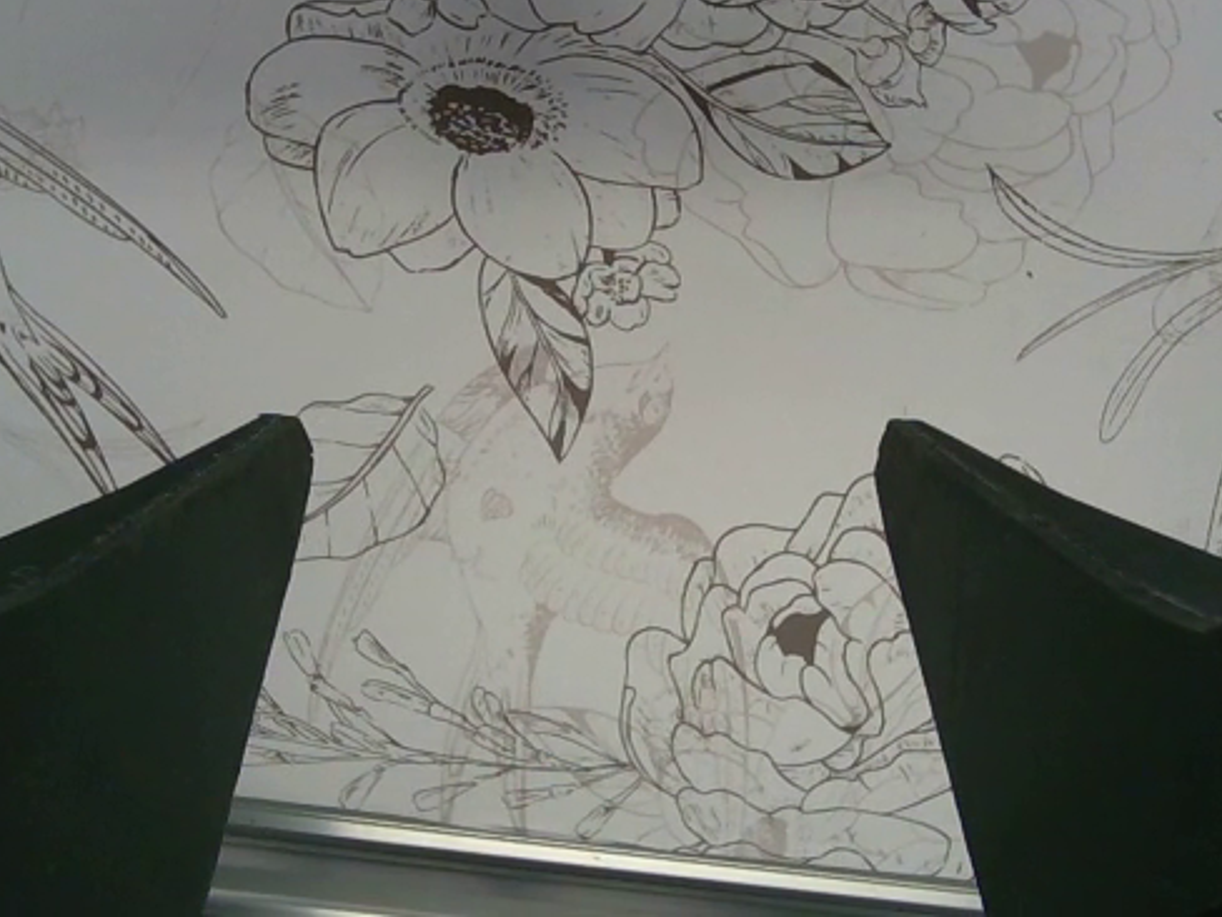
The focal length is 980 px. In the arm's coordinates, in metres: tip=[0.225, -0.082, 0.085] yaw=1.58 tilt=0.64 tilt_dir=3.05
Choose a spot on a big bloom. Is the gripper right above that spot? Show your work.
Big bloom: at (527, 146)
Spot straight below the gripper: (548, 311)
Gap right in the image: about -0.005 m
Gap up in the image: about 0.038 m
Image right, in the arm's axes = (cos(yaw), sin(yaw)) = (cos(1.58), sin(1.58)) = (-0.009, 1.000)
Image up, in the arm's axes = (-sin(yaw), cos(yaw)) = (-1.000, -0.009)
Move = gap right * image right + gap up * image up = -0.005 * (-0.009, 1.000) + 0.038 * (-1.000, -0.009) = (-0.038, -0.005) m
New position = tip + move = (0.225, -0.082) + (-0.038, -0.005) = (0.187, -0.087) m
Distance to move = sqrt((-0.038)^2 + (-0.005)^2) = 0.038 m
Lined up (within 0.02 m)? 0.038 >= 0.02, so no
